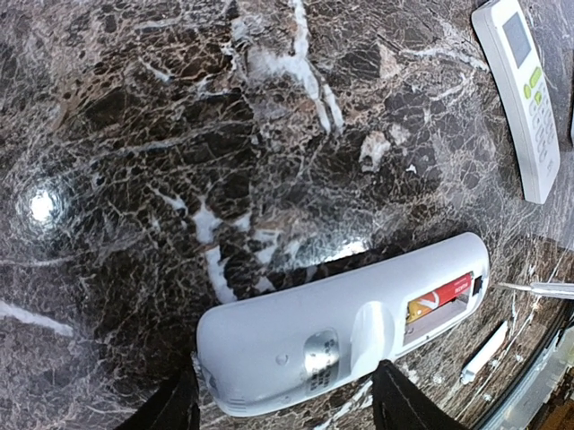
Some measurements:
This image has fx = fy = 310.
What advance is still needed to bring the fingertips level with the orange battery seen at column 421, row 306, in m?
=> 0.02 meters
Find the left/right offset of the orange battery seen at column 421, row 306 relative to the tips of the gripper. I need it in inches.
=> right: 2 inches
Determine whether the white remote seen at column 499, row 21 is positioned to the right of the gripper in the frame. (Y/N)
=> Y
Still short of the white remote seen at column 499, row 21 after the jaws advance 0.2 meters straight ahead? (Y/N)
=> N
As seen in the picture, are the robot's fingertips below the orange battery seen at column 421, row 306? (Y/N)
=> Y
